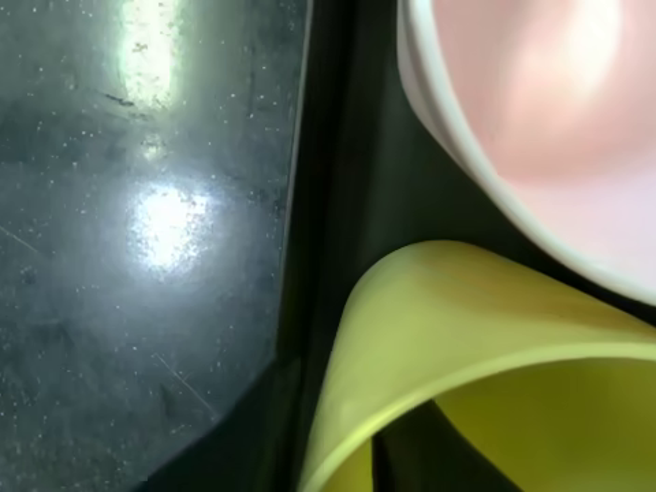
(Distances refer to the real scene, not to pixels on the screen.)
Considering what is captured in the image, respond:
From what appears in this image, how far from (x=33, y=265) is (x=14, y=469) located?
80mm

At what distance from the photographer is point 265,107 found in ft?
0.413

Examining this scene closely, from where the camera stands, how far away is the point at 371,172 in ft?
0.417

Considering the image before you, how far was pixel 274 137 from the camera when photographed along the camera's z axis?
0.128m

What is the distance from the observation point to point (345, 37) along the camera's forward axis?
0.118 metres

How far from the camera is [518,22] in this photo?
11.5 centimetres

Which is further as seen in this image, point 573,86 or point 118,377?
point 118,377

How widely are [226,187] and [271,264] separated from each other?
0.027m

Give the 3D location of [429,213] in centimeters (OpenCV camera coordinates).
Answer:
(2.9, -0.9, 13.0)

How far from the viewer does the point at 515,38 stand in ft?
0.381

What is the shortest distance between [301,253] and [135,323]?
0.060 metres

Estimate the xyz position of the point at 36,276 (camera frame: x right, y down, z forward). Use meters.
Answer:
(-0.093, 0.010, 0.138)

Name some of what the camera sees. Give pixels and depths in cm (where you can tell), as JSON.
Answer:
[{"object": "yellow cup", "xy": [502, 357]}, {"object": "pink cup", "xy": [596, 123], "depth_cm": 11.8}]

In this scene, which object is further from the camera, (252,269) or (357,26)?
(252,269)

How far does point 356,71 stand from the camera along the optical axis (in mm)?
120

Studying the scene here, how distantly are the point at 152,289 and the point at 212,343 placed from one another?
0.026 metres

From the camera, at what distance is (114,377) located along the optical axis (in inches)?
5.75
